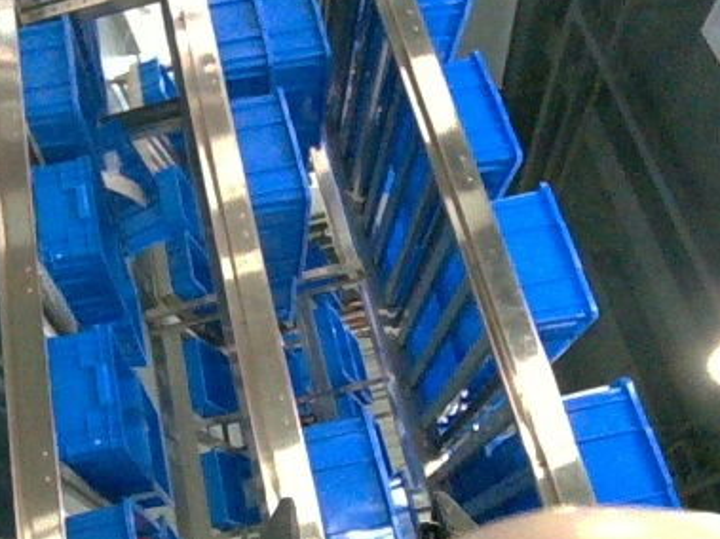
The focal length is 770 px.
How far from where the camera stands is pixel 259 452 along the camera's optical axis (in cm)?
156.0

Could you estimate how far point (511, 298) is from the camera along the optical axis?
68.94 inches

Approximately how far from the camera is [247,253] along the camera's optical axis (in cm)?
181.7

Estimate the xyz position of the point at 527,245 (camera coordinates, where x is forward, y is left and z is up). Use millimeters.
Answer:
(1851, -386, 52)

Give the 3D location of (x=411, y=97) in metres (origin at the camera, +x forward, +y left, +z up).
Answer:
(2.037, -0.125, 0.438)

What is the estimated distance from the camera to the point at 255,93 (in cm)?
221.4

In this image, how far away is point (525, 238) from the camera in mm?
1860

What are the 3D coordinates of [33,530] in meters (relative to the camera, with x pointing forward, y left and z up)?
(1.539, 0.702, -0.561)

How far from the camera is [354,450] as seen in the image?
165.9 centimetres

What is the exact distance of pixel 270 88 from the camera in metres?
2.201

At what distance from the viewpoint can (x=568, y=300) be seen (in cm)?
177.9

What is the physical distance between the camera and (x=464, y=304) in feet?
6.532
